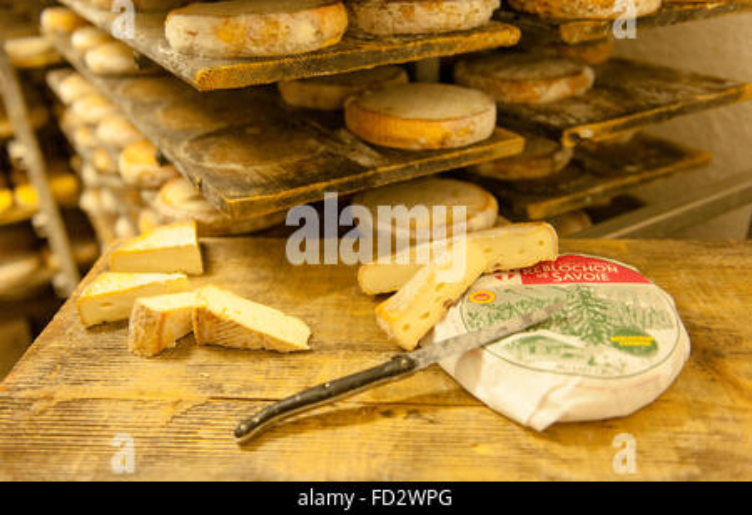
Depth-wise, which is further back, the knife or the cheese wedge @ 490,244?

cheese wedge

Find the true width of the cheese wedge @ 490,244. (Unit: cm)

2.5

Estimate the physical length of the cheese wedge @ 490,244 from the picture. (Unit: cm)

12.5

Am I right that the triangular cheese slice @ 246,323 is wider than 1 centimetre? Write 1 for yes and 0 for no.

1

